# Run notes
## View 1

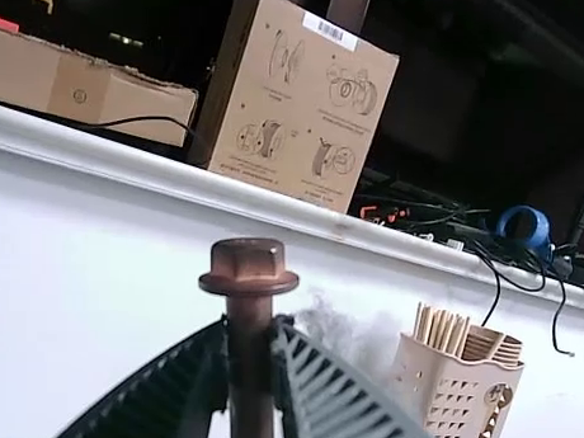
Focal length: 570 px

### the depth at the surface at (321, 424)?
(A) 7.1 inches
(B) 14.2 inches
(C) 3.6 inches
(C) 3.6 inches

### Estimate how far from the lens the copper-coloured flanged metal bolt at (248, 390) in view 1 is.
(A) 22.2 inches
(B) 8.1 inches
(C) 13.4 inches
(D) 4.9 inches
(D) 4.9 inches

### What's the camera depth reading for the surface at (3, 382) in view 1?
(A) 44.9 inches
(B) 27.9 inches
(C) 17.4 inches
(C) 17.4 inches

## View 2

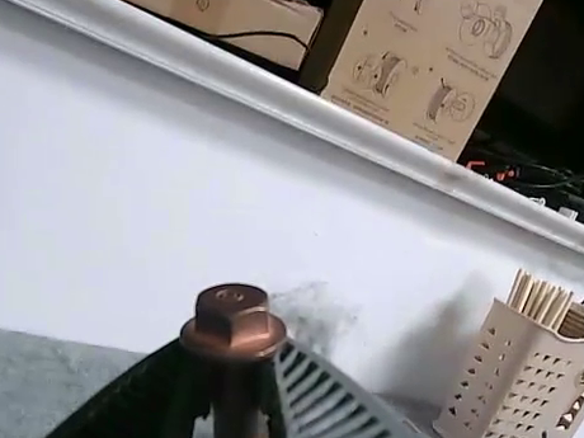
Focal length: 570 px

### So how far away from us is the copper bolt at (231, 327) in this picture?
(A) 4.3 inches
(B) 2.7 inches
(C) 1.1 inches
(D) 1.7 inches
(A) 4.3 inches

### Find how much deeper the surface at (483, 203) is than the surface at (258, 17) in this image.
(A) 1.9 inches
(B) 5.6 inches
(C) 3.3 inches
(B) 5.6 inches

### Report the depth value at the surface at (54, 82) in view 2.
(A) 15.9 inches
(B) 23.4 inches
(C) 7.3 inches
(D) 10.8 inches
(A) 15.9 inches

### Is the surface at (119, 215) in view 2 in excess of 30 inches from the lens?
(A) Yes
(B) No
(B) No

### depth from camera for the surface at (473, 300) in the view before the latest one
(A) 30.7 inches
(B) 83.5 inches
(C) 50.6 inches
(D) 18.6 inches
(A) 30.7 inches

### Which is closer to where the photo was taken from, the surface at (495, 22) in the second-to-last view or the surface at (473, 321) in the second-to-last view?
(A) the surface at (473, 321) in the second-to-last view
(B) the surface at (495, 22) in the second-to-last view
(A) the surface at (473, 321) in the second-to-last view

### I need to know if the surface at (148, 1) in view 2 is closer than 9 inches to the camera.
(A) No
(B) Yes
(A) No

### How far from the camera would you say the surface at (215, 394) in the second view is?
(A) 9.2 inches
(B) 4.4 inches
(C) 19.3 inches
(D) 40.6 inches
(B) 4.4 inches

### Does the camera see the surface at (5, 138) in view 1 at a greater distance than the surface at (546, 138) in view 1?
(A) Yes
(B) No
(B) No

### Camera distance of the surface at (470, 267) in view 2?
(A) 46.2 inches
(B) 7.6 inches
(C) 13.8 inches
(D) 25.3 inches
(D) 25.3 inches

